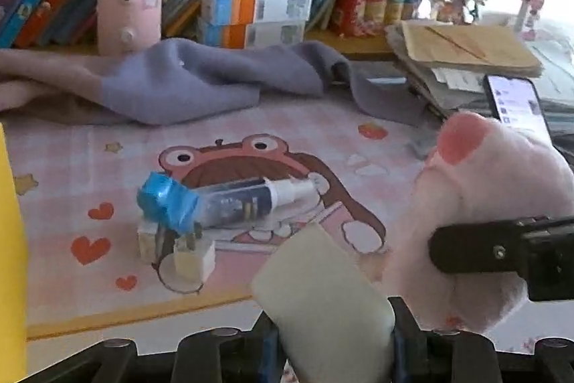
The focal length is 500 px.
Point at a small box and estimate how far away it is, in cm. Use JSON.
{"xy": [225, 6], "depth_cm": 59.3}
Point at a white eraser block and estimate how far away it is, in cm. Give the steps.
Position in the image: (332, 320)
Edges: (291, 364), (386, 298)
Apparent size = √((386 - 291)² + (364 - 298)²) = 116 px
Real size ≈ 2.9 cm
Depth = focal length · real size / apparent size = 500 · 2.9 / 116 = 12.5 cm
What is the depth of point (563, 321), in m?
0.384
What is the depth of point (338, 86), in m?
0.689
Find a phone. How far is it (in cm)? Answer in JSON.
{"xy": [514, 100], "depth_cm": 57.6}
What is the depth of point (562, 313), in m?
0.391
